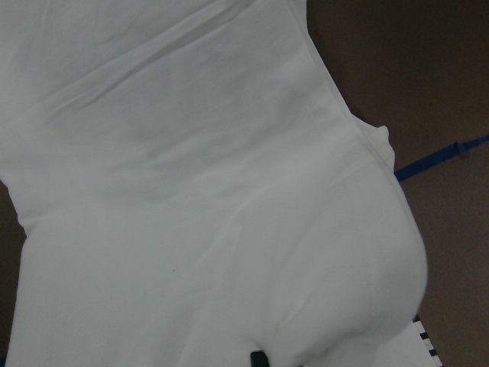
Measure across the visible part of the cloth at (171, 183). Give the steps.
Actual span ≈ 38.3 cm
Edges: (5, 183), (397, 183)
Span in pixels = 397 - 5 = 392 px
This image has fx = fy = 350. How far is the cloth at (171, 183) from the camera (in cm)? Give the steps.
Depth = focal length × actual span / span in pixels = 350 × 38.3 / 392 = 34.2 cm
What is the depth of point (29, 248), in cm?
37.3
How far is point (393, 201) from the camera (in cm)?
28.2
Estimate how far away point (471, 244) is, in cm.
29.5
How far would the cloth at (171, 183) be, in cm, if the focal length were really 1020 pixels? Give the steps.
Depth = focal length × actual span / span in pixels = 1020 × 38.3 / 392 = 99.7 cm
